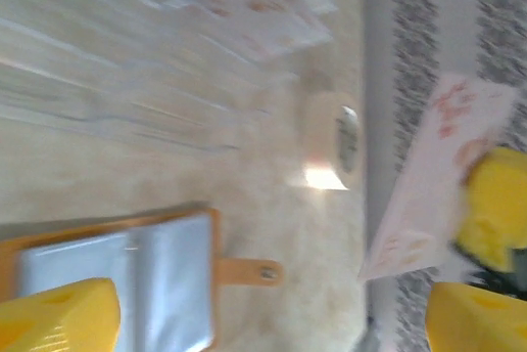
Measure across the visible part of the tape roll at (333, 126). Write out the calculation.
Actual size ≈ 10.9 cm
Edges: (332, 188), (334, 92)
Size in the image = sqrt((334 - 332)^2 + (188 - 92)^2) = 96 px
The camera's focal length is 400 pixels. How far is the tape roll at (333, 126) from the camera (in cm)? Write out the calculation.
Depth = focal length * actual size / size in the image = 400 * 10.9 / 96 = 45.4 cm
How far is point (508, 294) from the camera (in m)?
0.205
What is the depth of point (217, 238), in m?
0.306
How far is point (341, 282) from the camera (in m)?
0.569
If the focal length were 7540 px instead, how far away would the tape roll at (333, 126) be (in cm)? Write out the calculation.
Depth = focal length * actual size / size in the image = 7540 * 10.9 / 96 = 856.1 cm
